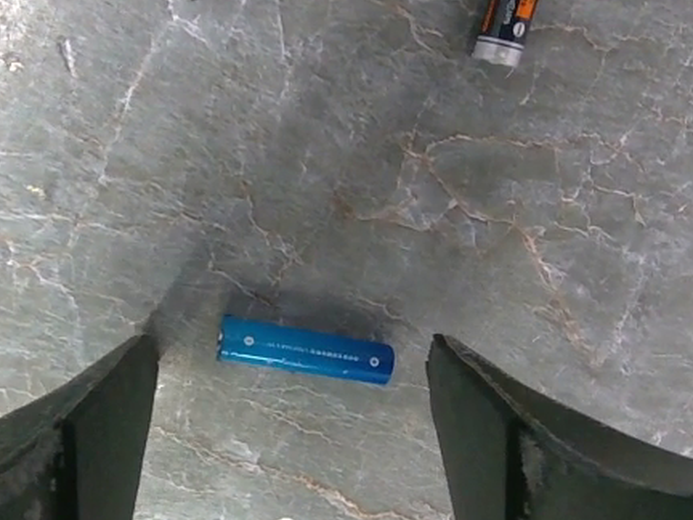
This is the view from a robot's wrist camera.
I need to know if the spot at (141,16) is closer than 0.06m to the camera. No
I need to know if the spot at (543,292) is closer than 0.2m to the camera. Yes
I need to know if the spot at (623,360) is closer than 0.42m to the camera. Yes
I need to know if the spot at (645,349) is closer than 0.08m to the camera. No
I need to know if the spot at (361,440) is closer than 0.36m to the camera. Yes
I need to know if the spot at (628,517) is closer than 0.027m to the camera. No
